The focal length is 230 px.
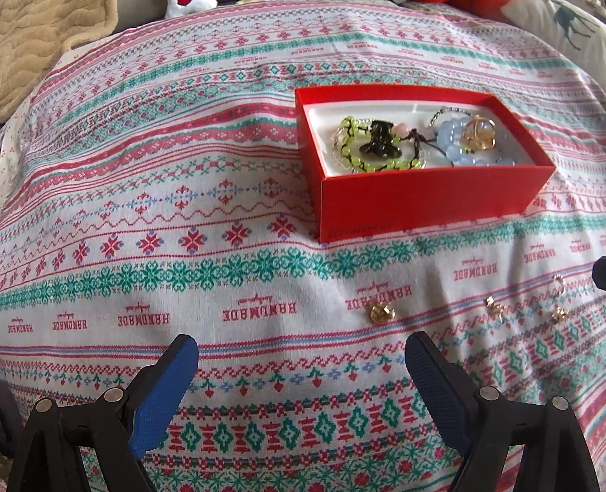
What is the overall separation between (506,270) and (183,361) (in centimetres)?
20.4

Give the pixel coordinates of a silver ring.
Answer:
[559, 282]

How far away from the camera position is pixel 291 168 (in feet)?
0.647

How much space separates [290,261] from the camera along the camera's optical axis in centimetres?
15.9

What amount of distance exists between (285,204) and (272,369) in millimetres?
102

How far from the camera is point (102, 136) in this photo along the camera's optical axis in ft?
0.751

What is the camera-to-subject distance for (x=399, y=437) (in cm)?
11.5

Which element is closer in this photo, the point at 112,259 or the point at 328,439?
the point at 328,439

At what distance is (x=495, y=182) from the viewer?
142 mm

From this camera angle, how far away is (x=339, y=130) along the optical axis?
0.165 m

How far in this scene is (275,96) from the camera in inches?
8.98

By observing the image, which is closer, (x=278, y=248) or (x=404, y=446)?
(x=404, y=446)

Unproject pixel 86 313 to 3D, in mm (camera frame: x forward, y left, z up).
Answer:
(143, 147, -40)

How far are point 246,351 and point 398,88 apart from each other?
0.685ft

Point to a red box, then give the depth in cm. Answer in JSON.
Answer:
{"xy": [424, 201], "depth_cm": 15.1}

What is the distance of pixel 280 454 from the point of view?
113 mm

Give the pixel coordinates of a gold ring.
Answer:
(382,313)

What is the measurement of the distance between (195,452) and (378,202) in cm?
17.1

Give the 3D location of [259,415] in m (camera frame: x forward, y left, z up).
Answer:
(0.124, 0.023, -0.083)

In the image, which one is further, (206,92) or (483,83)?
(483,83)
